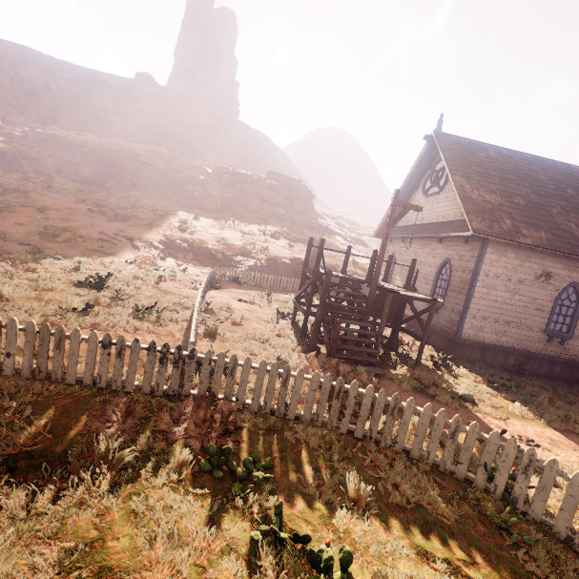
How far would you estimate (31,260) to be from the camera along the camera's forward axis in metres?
13.2

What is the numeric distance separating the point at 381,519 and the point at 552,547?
7.51 ft

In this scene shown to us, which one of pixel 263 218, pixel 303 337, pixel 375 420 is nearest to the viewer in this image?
pixel 375 420

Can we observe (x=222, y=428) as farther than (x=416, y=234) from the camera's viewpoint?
No

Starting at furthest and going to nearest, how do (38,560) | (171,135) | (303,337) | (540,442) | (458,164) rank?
(171,135)
(458,164)
(303,337)
(540,442)
(38,560)

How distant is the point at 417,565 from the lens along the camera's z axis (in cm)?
349

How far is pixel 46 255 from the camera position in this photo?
15810 mm

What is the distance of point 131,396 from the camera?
5417mm

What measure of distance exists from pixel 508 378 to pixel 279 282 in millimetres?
13437

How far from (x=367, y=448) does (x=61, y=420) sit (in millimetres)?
4986

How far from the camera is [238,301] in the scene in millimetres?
14633

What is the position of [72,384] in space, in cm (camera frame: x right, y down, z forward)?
(-393, 172, 551)

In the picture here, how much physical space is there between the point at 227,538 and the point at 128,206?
32.9 m

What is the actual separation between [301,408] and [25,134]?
52.8 m

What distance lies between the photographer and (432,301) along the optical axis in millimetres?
9916

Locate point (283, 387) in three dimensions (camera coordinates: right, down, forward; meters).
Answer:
(-0.11, 1.81, 5.69)

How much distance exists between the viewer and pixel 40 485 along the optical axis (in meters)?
3.61

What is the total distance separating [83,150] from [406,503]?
51.4m

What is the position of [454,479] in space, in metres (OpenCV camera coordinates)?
(2.69, 3.09, 5.08)

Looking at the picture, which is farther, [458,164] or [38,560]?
[458,164]

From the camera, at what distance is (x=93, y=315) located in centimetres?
882

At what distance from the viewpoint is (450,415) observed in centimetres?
741
